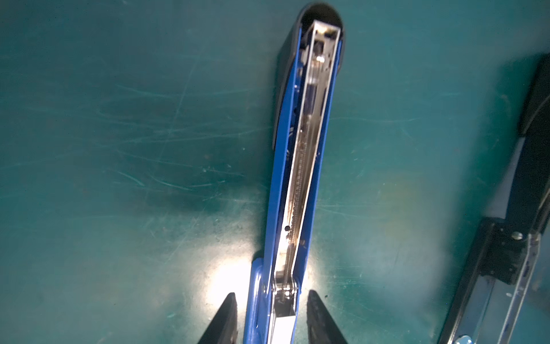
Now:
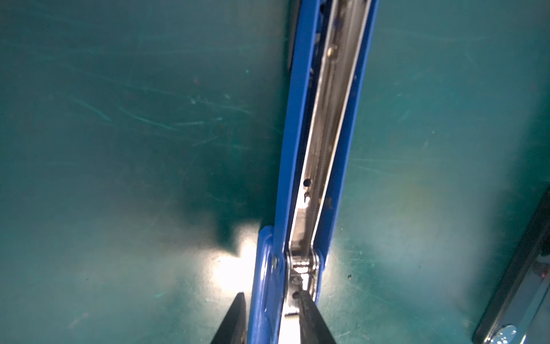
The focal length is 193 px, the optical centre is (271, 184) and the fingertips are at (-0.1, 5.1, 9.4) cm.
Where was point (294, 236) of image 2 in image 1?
[278, 267]
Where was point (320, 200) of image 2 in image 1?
[296, 242]
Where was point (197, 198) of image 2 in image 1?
[204, 238]
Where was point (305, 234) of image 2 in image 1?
[286, 266]
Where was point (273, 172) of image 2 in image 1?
[263, 217]
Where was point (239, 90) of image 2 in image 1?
[238, 161]
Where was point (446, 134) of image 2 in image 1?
[395, 184]
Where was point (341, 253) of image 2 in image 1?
[318, 278]
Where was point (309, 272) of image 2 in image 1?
[290, 295]
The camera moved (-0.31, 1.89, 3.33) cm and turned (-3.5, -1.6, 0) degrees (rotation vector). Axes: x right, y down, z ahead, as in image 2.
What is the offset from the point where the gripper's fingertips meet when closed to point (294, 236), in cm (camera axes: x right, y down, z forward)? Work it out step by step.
In image 1: (278, 267)
Lens distortion: small, but non-square pixels can throw off triangulation
Depth by eye ≈ 9.5 cm
Right of the camera ≈ 1.1 cm
Down from the camera ≈ 2.4 cm
From the fingertips = (right, down, depth) - fingertips = (1.1, 2.4, 9.5) - (-0.1, 5.1, 9.4) = (1.2, -2.7, 0.1) cm
Between the fingers? no
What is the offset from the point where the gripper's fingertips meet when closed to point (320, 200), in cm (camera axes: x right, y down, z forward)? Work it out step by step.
In image 1: (296, 242)
Lens distortion: small, but non-square pixels can throw off triangulation
Depth by eye ≈ 9.2 cm
Right of the camera = (x - centre x) · depth / focal length = (320 - 271) · 9.2 / 193 = 2.3 cm
Down from the camera = (y - centre y) · depth / focal length = (200 - 184) · 9.2 / 193 = 0.8 cm
From the fingertips = (right, down, depth) - fingertips = (2.3, 0.8, 9.2) - (-0.1, 5.1, 9.4) = (2.4, -4.3, -0.2) cm
Between the fingers? no
